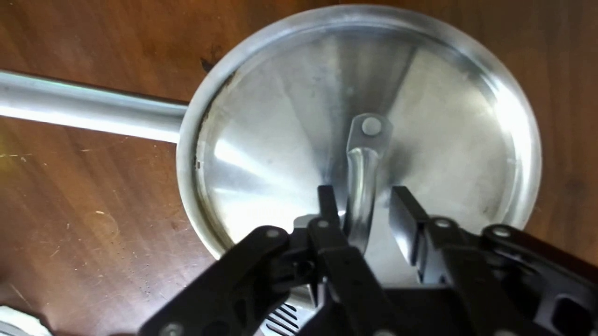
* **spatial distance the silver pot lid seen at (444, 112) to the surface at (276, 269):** 11.1 centimetres.
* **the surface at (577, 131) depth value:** 25.5 centimetres.
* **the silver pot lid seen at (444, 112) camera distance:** 16.6 centimetres.
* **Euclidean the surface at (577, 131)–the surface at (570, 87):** 3.6 centimetres.
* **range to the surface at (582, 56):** 23.4 centimetres.
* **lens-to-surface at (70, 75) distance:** 26.6 centimetres.
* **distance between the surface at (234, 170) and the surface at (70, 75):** 18.0 centimetres.
